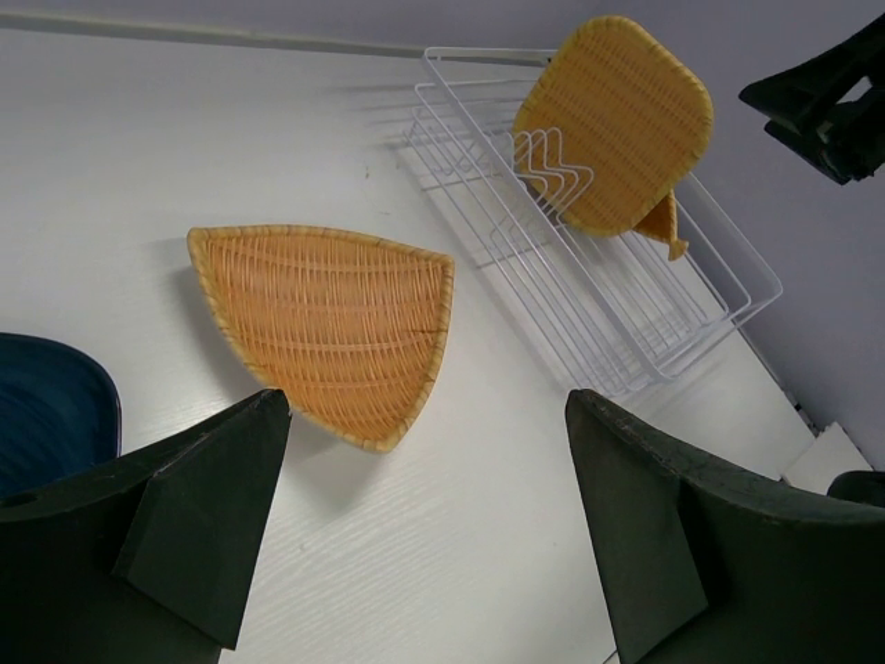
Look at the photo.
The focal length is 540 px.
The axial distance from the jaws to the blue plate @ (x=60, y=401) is 94mm.
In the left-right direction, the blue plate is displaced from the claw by 227mm to the left.
